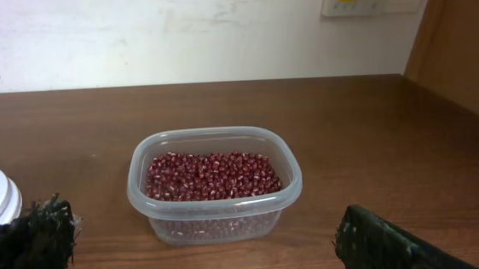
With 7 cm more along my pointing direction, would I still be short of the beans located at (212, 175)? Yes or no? yes
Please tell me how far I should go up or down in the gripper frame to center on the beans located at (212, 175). down: 10.9 cm
